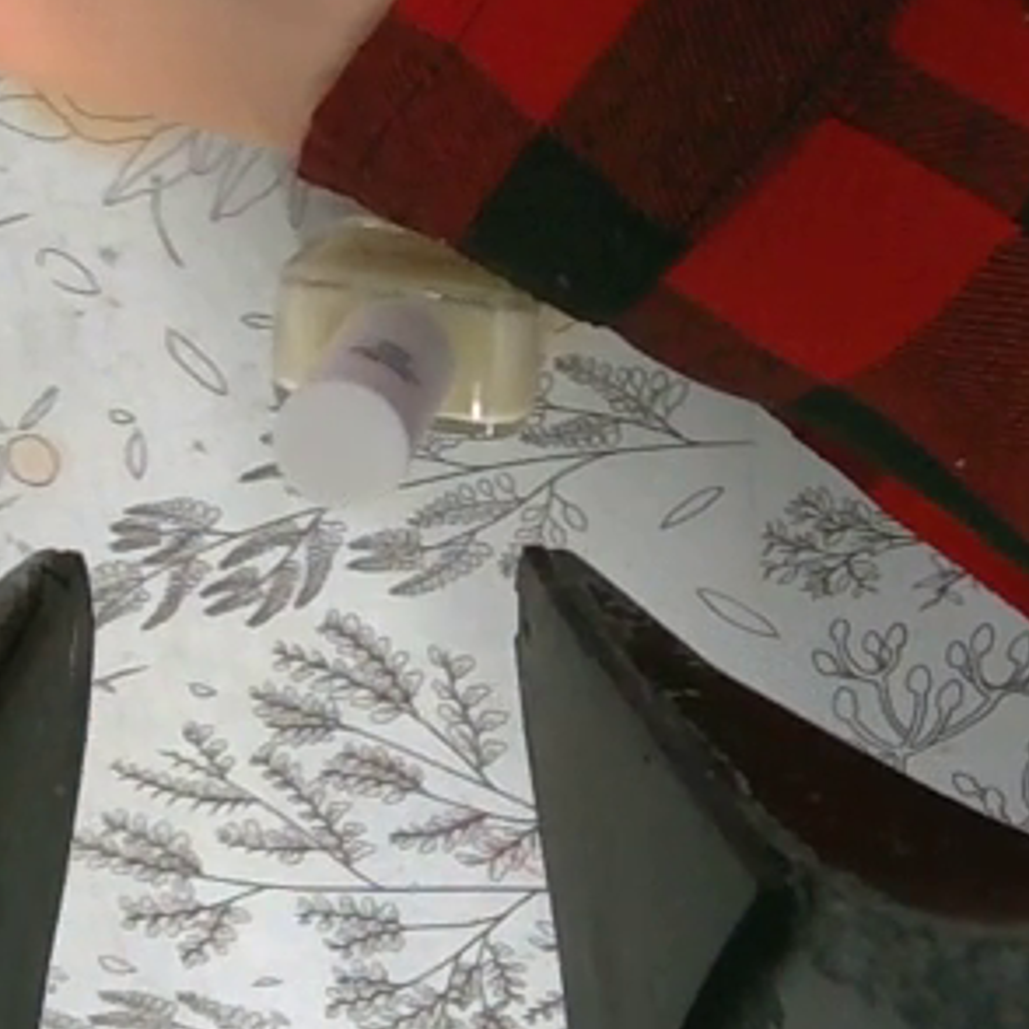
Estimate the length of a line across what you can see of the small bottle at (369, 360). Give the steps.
Real size: about 3.4 cm
Edge pixels: (274, 360), (540, 360)
Apparent size = 540 - 274 = 266 px
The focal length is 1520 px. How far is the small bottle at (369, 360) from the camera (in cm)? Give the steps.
Distance = focal length * real size / apparent size = 1520 * 3.4 / 266 = 19.4 cm
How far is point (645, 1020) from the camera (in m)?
0.09
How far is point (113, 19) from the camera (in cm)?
18.6
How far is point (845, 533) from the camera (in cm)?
22.3
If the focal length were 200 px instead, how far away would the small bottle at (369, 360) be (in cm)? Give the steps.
Distance = focal length * real size / apparent size = 200 * 3.4 / 266 = 2.6 cm
